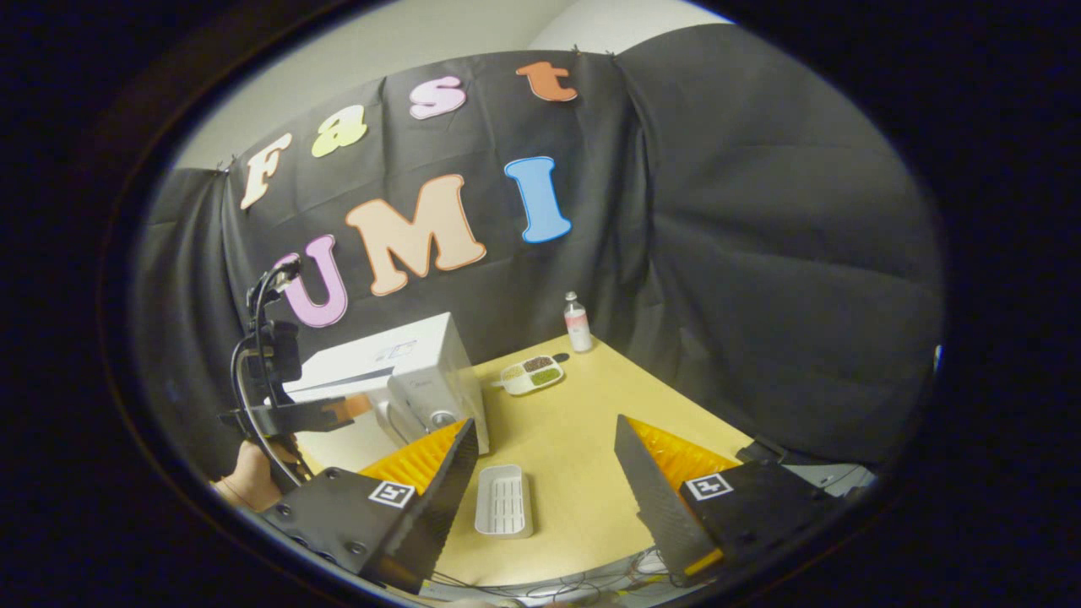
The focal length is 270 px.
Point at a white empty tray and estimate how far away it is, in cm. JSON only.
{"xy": [503, 502], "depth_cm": 31.6}
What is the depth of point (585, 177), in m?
0.790
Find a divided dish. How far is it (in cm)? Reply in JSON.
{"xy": [532, 374], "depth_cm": 68.8}
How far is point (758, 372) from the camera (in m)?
0.612
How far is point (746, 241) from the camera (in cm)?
56.6
